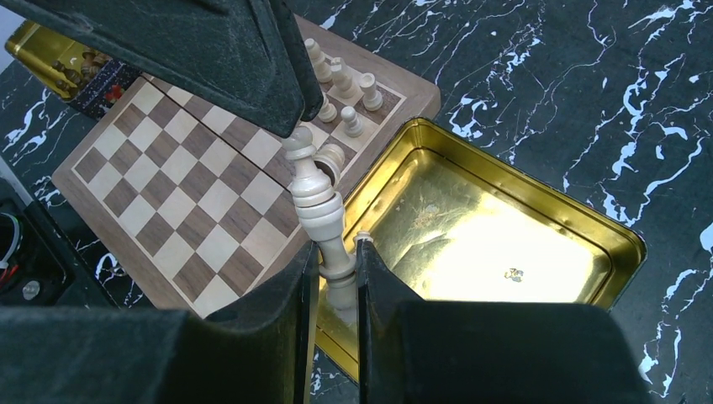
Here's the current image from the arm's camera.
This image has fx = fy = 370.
> Camera distance of the spot at (277, 260)?
284 mm
> The spot at (146, 245) closer than 800 mm to the lens? Answer yes or no.
yes
> distance from camera to the spot at (597, 81)?
293 mm
